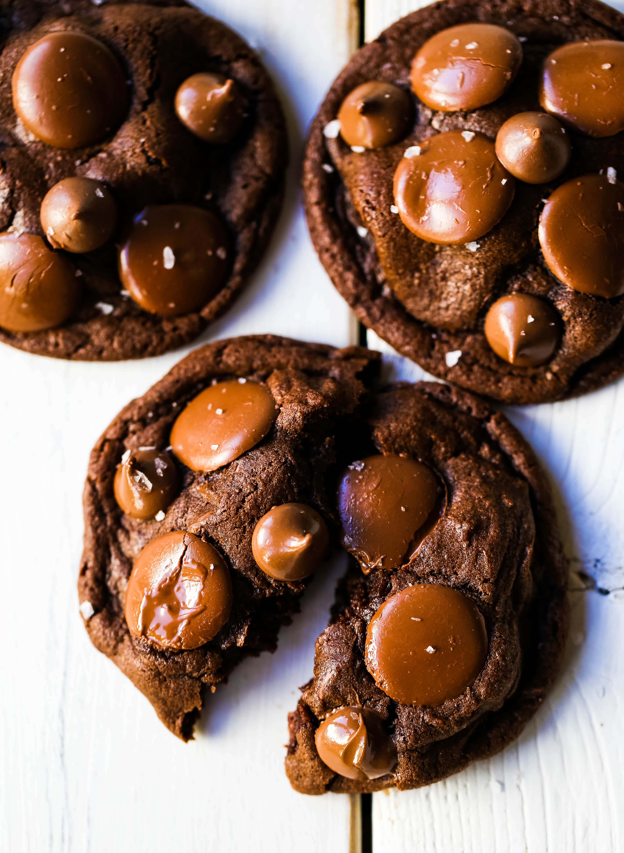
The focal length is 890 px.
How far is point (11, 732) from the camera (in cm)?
19.2
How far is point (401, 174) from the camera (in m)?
0.178
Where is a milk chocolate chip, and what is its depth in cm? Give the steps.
Location: (426, 645)
Endpoints: (379, 687), (472, 602)
Apparent size = √((472 − 379)² + (687 − 602)²) = 126 px
Real size ≈ 2.3 cm
Distance = focal length × real size / apparent size = 890 × 2.3 / 126 = 16.2 cm
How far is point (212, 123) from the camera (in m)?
0.185
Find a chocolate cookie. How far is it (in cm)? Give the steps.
Location: (436, 601)
Endpoints: (392, 785), (477, 399)
Apparent size = √((477 − 392)² + (785 − 399)²) = 395 px
Real size ≈ 7.5 cm
Distance = focal length × real size / apparent size = 890 × 7.5 / 395 = 16.9 cm
